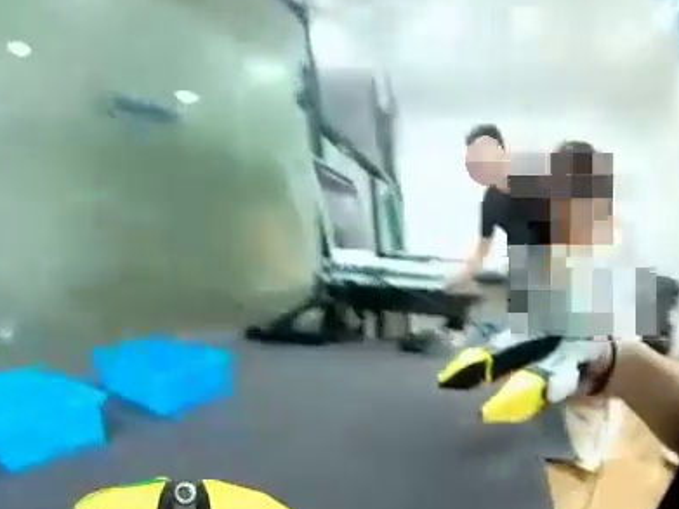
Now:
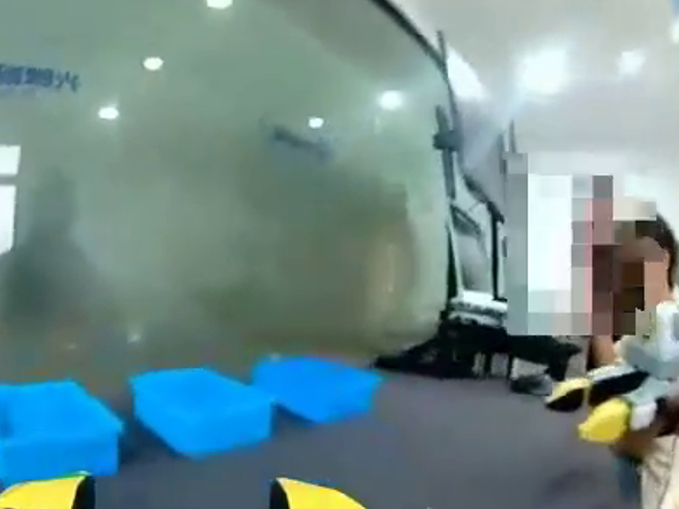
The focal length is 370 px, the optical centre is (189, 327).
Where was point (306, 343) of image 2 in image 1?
[169, 322]
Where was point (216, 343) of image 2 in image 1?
[65, 334]
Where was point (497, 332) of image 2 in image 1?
[378, 290]
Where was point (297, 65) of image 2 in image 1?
[152, 34]
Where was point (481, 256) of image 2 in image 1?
[359, 212]
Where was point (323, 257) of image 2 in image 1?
[180, 231]
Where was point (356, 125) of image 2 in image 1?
[219, 92]
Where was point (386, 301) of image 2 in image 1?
[258, 269]
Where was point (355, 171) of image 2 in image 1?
[214, 138]
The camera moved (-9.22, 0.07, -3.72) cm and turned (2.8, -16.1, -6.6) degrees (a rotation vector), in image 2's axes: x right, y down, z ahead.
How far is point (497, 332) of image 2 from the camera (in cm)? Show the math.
In image 1: (378, 290)
Lens distortion: too large to triangulate
Estimated depth ≈ 57.5 cm
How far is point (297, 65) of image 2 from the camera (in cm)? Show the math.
In image 1: (152, 34)
Lens distortion: too large to triangulate
Estimated depth ≈ 74.3 cm
